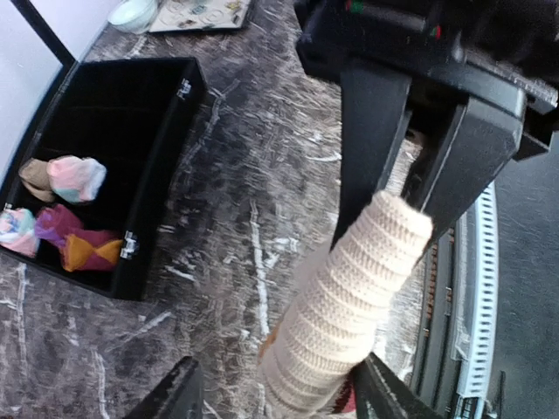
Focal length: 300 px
measured fingertip distance to the black compartment box at (x=123, y=113) (cm) = 43
